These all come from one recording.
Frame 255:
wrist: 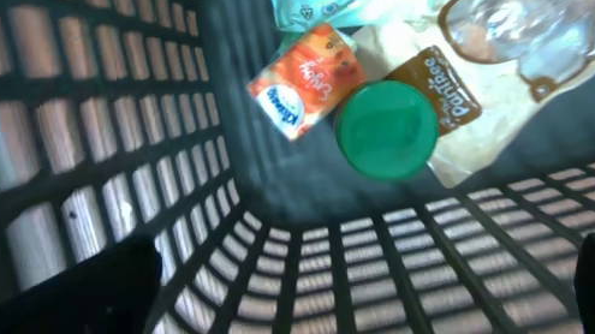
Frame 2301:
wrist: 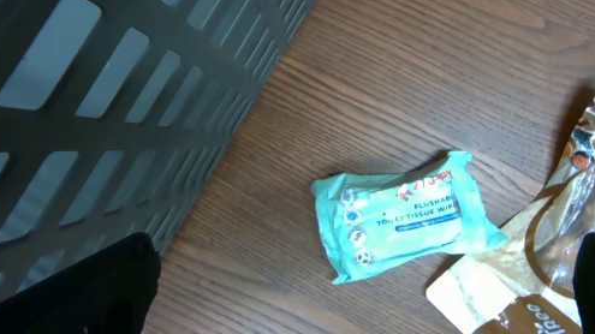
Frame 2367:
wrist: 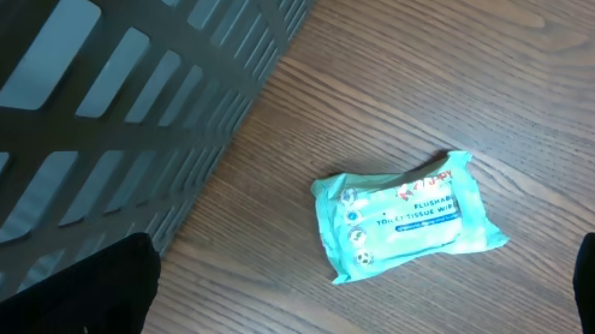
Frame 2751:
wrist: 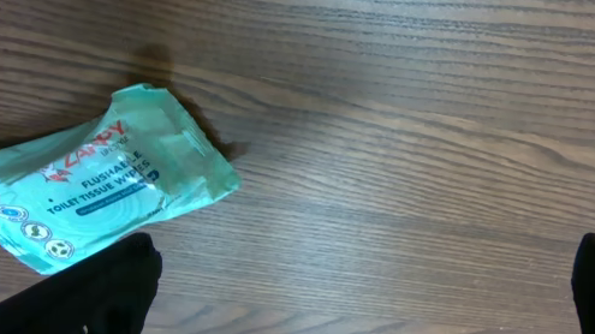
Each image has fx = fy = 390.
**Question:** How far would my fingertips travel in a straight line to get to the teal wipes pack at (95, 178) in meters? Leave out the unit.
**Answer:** 0.15

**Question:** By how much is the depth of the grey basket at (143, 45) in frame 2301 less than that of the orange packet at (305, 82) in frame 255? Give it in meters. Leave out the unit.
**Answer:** 0.16

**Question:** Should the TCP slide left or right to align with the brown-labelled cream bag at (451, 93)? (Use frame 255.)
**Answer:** right

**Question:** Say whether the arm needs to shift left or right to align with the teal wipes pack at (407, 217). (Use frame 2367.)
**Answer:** right

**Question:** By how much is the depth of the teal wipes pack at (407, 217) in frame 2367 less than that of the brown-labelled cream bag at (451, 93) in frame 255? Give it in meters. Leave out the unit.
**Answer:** 0.05

